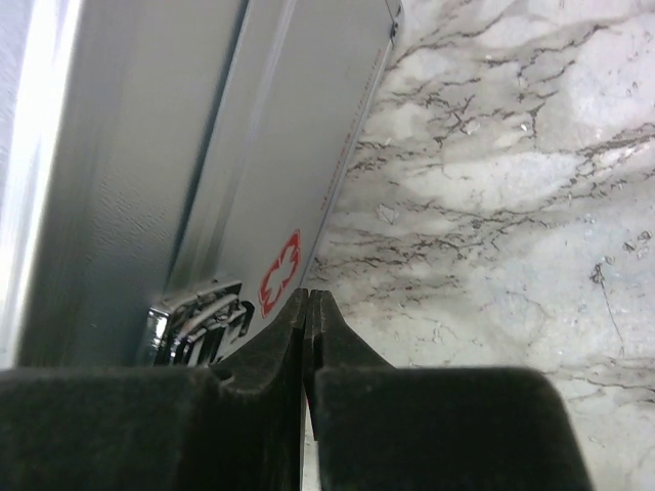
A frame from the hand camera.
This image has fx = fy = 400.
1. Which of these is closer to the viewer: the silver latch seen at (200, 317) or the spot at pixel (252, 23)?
The spot at pixel (252, 23).
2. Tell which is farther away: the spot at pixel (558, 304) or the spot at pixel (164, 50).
The spot at pixel (558, 304).
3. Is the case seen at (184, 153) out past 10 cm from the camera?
No.
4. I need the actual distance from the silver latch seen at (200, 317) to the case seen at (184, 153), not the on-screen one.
4.3 cm.
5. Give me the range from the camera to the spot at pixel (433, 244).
19.8 cm.
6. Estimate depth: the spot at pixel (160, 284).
8.7 cm.
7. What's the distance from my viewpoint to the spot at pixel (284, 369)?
7.8 cm.
